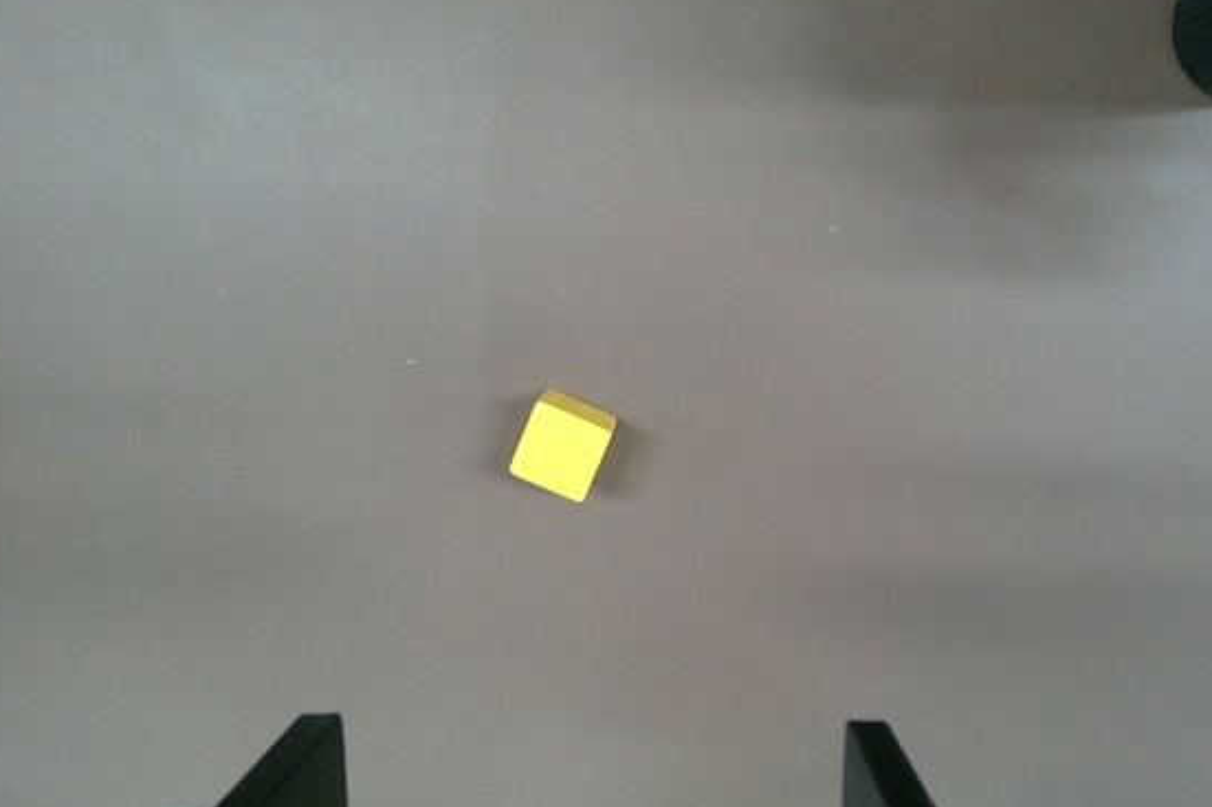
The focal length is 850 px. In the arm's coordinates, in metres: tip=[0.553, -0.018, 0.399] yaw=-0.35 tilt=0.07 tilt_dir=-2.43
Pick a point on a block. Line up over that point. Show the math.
Block: at (562, 445)
Going straight down, the gripper lands at: (658, 412)
Error right in the picture ~ -0.058 m
Error up in the picture ~ -0.011 m
Picture right, in the arm's axes = (cos(yaw), sin(yaw)) = (cos(-0.35), sin(-0.35)) = (0.939, -0.343)
Picture up, in the arm's axes = (-sin(yaw), cos(yaw)) = (0.343, 0.939)
Move = error right * picture right + error up * picture up = -0.058 * (0.939, -0.343) + (-0.011) * (0.343, 0.939) = (-0.058, 0.010) m
New position = tip + move = (0.553, -0.018) + (-0.058, 0.010) = (0.495, -0.008) m
Distance to move = sqrt((-0.058)**2 + 0.010**2) = 0.059 m
Lined up before the move (within 0.02 m)? 0.059 >= 0.02, so no
